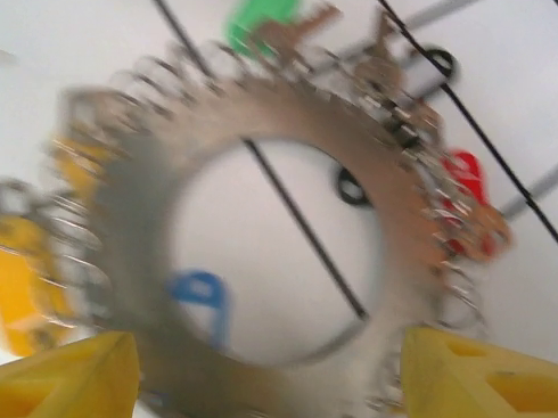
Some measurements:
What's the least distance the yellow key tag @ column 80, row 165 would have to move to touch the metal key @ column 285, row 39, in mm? 75 millimeters.
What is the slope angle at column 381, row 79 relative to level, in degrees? 7°.
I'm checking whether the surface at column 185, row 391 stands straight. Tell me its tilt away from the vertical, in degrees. 78°.
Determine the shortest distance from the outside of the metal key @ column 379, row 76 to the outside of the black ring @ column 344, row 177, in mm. 37 millimeters.
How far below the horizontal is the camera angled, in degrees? 70°.
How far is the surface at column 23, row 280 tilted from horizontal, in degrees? 1°.
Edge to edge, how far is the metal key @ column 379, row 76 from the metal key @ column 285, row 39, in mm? 18 millimeters.
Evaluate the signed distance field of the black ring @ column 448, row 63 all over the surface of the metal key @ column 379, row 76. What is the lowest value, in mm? 17 millimeters.
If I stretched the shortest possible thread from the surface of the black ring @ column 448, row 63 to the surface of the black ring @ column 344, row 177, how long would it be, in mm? 76 millimeters.
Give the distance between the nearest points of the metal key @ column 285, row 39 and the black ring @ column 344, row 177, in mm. 51 millimeters.
